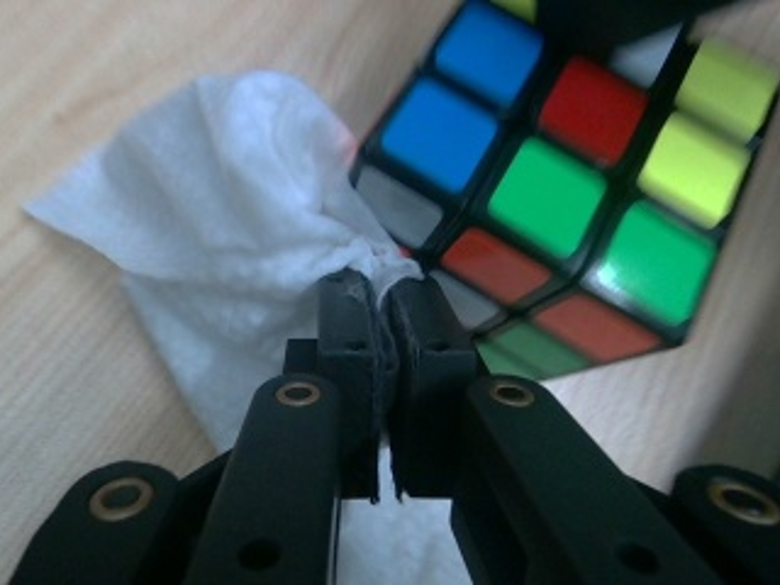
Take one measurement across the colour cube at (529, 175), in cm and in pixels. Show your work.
True size ~ 5.7 cm
Edges: (380, 119), (719, 248)
Size in the image = sqrt((719 - 380)**2 + (248 - 119)**2) = 363 px
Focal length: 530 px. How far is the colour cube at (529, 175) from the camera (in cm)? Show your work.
Distance = focal length * true size / size in the image = 530 * 5.7 / 363 = 8.3 cm
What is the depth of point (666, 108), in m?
0.086
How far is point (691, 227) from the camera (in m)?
0.082
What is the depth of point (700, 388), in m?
0.134
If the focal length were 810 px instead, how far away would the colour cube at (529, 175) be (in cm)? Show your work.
Distance = focal length * true size / size in the image = 810 * 5.7 / 363 = 12.7 cm
